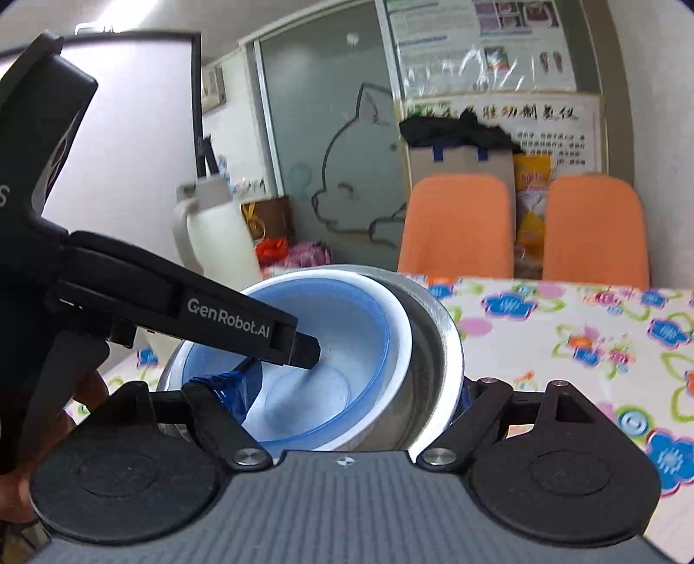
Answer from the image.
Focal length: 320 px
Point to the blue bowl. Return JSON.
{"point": [329, 329]}
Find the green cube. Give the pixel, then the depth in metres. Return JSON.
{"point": null, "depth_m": null}
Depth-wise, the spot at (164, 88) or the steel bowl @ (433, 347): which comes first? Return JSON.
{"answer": "steel bowl @ (433, 347)"}
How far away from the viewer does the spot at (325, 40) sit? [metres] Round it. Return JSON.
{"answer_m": 1.34}
